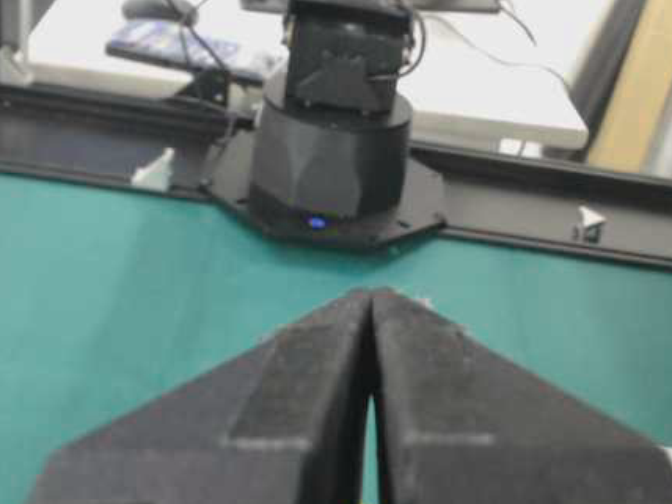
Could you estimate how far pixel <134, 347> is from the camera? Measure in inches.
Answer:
About 24.8 in.
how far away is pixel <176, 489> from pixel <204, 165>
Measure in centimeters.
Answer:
About 74.3 cm.
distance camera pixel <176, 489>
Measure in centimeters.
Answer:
About 8.1 cm.
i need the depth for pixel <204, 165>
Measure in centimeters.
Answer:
About 81.4 cm.
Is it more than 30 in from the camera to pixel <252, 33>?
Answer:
Yes.
